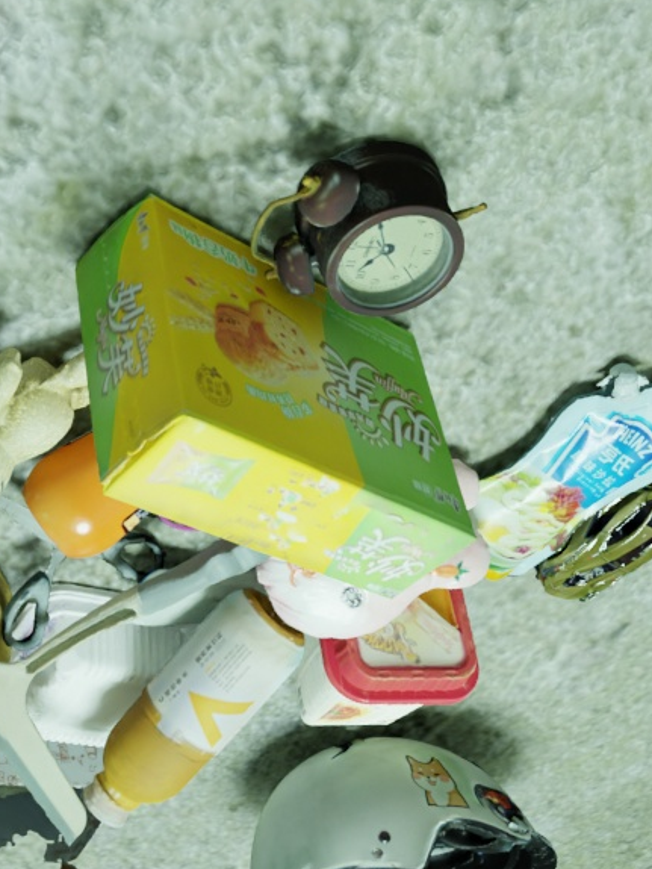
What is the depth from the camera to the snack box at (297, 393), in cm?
74.5
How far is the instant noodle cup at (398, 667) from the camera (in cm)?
100.5
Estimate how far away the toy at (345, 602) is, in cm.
91.6
